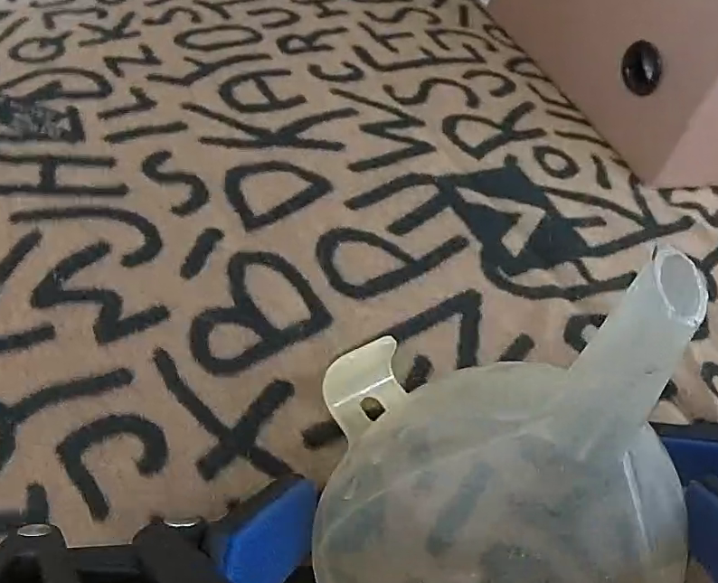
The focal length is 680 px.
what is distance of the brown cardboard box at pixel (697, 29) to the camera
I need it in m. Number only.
0.245

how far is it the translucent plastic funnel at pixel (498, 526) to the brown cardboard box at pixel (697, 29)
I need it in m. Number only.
0.235

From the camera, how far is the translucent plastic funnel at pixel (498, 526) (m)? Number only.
0.109

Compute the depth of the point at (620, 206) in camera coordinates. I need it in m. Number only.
0.269

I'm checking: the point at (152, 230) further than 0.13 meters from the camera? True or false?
true

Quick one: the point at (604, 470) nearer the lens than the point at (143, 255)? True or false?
true

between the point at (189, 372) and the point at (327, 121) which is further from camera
point at (327, 121)

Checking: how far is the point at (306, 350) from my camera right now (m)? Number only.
0.191

